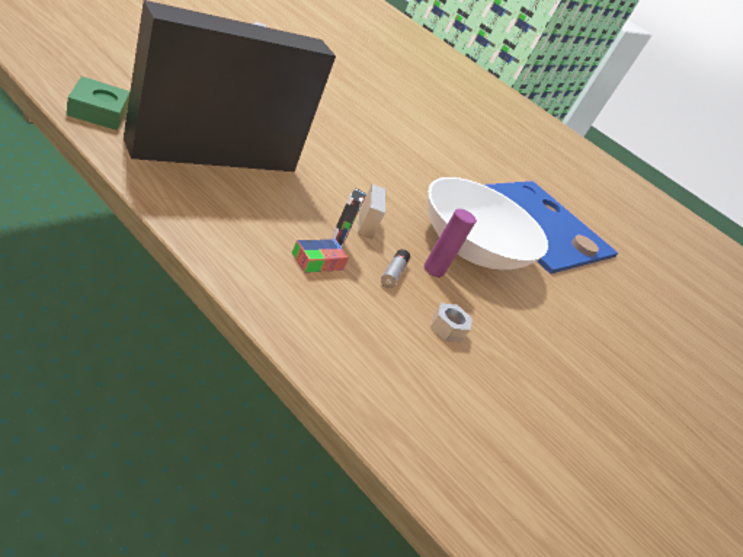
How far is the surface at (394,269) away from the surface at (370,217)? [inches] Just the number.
3.3

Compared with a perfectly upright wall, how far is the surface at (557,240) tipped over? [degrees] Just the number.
90

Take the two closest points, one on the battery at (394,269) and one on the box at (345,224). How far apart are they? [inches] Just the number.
2.3

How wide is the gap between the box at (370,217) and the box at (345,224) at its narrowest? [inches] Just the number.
1.3

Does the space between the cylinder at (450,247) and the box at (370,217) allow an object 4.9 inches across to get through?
No.

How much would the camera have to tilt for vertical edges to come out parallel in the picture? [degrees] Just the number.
34

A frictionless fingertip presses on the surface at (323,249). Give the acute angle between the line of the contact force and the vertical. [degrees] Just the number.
0

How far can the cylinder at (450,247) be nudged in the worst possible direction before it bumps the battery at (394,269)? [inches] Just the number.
0.9

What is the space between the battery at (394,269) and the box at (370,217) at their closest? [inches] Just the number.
1.5

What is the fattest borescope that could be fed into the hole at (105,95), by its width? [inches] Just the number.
1.1

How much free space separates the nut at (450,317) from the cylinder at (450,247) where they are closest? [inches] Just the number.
2.8

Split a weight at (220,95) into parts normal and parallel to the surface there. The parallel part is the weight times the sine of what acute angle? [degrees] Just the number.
90

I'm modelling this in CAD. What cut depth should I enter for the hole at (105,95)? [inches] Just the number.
0.2

